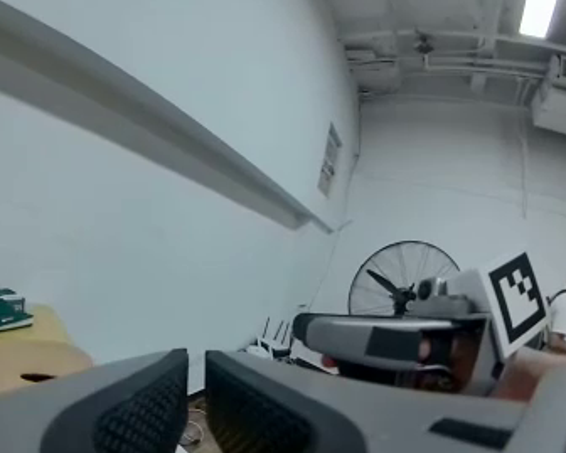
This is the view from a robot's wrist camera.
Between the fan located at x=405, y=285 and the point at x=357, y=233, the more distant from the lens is the point at x=357, y=233.
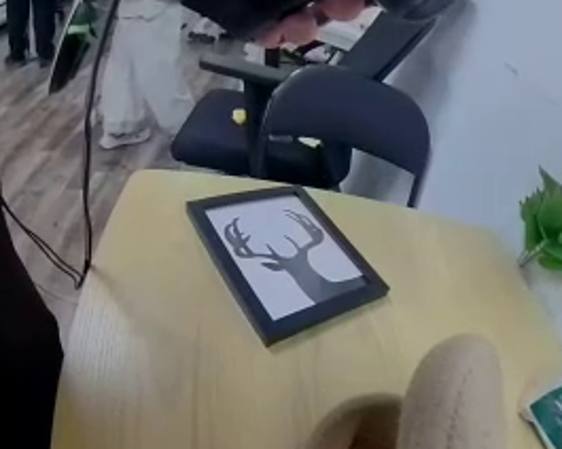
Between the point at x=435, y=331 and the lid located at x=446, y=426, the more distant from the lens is the point at x=435, y=331.
